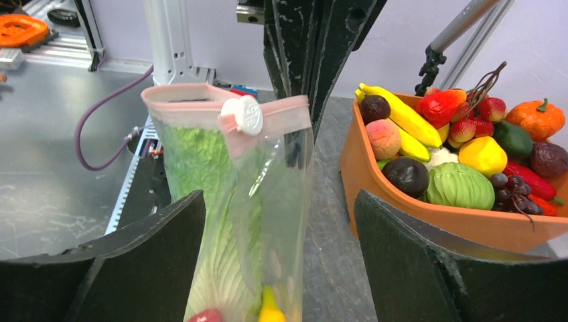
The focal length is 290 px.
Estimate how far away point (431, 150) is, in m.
0.496
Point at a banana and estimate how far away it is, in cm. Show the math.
Pixel: (405, 117)
Edge pixels: (367, 85), (439, 146)
Apparent span = √((439 - 367)² + (146 - 85)²) = 94 px
True span ≈ 15.7 cm
Depth = focal length × true span / apparent span = 290 × 15.7 / 94 = 48.4 cm
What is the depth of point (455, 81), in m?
0.887
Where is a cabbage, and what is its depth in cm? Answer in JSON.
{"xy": [460, 188], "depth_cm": 38.9}
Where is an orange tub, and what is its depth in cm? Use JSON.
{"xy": [500, 229], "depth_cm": 41.7}
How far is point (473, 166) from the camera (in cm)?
46.0
